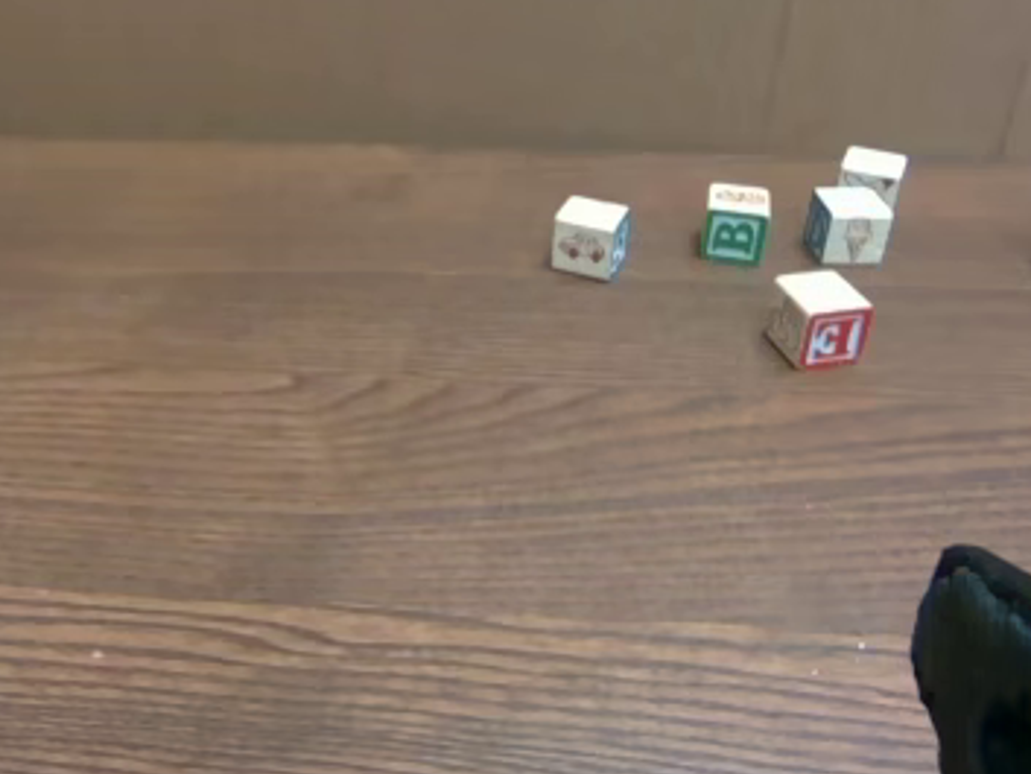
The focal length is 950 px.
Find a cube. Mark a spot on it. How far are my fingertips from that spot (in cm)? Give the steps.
Where the fingertips would meet: at (404, 597), depth ≈ 9.5 cm
Cube: at (822, 316), depth ≈ 39.5 cm
Ahead = object depth - fingertip depth = 39.5 - 9.5 = 30.0 cm
Right of the fingertips ≈ 17.1 cm
Down from the fingertips ≈ -1.1 cm
Straight-line distance = sqrt(ahead^2 + right^2 + down^2) = sqrt(30.0^2 + 17.1^2 + (-1.1)^2) = 34.5 cm
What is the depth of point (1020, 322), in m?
0.436
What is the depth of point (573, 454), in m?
0.364
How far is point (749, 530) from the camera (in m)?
0.328
